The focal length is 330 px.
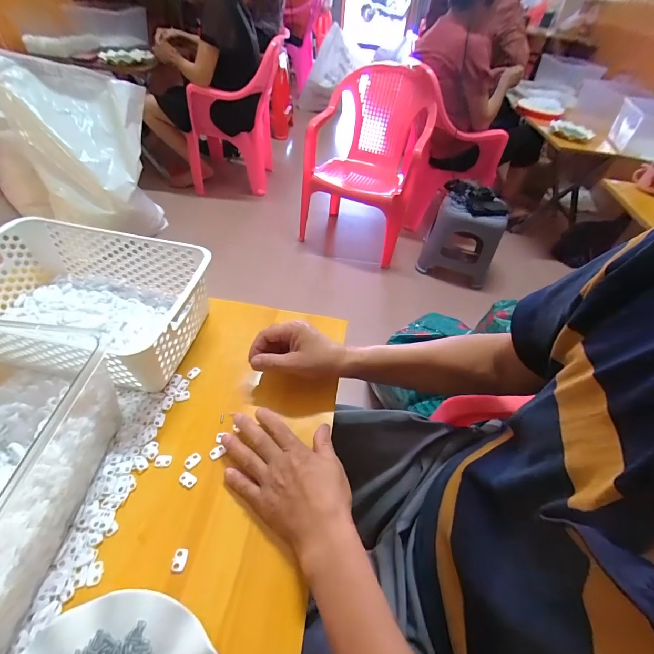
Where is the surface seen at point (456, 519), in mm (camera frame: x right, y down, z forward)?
(136, 202, 347)

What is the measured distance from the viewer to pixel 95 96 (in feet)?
3.883

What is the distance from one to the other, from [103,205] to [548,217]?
2073 millimetres

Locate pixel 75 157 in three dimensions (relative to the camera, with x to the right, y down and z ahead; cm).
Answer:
(-87.8, -59.0, 115.1)

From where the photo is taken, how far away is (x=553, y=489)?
0.238 meters

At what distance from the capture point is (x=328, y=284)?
157.1 centimetres

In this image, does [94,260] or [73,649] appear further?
[94,260]

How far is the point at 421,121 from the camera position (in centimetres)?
140.6

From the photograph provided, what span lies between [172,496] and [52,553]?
0.363ft

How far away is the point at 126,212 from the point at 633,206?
1872 millimetres

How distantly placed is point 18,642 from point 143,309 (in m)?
0.372

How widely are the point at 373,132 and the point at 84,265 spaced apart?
134.0 centimetres

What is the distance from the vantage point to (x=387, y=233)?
58.13 inches

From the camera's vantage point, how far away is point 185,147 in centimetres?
163.8

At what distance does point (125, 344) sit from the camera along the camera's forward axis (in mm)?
455

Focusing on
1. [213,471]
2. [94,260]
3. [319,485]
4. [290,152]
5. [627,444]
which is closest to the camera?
[627,444]

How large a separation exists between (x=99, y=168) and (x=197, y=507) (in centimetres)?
130.9

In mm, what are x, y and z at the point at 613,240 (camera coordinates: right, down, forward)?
(1417, -428, 1632)

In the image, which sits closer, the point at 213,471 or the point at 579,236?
the point at 213,471

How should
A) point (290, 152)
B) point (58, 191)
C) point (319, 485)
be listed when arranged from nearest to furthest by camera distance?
point (319, 485), point (58, 191), point (290, 152)

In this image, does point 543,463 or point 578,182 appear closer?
point 543,463

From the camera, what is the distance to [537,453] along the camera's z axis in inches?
10.53

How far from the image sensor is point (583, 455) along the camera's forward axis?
0.226 meters
